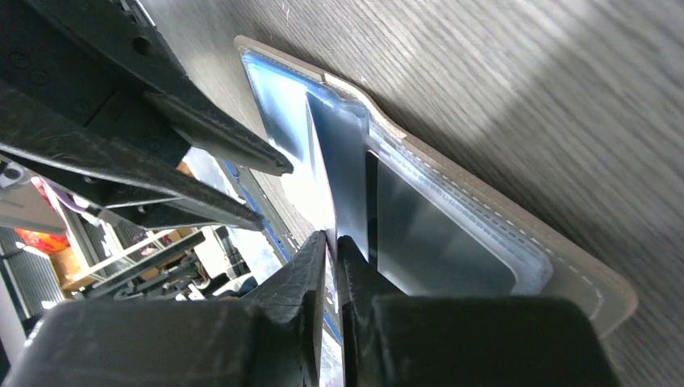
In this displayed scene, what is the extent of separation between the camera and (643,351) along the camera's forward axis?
0.234 ft

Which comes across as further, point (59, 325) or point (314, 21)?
point (314, 21)

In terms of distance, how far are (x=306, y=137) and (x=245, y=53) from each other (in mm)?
48

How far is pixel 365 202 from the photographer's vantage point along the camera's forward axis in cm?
13.1

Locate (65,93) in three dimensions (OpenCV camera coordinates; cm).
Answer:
(-11.7, -4.5, 14.8)

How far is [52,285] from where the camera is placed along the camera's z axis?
3334 millimetres

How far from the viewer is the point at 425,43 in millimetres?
80

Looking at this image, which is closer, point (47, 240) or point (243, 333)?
point (243, 333)

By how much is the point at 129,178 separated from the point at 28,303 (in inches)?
169.23

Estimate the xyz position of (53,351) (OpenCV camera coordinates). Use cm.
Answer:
(-2.6, 1.4, 3.1)

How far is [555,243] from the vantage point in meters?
0.071

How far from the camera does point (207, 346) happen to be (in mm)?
32

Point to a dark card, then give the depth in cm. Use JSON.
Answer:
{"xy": [440, 242], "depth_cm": 10.3}

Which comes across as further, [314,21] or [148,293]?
[148,293]

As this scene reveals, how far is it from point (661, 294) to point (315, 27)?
111mm

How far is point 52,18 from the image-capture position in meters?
0.133

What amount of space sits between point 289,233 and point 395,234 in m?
0.184

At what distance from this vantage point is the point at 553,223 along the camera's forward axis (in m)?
0.074
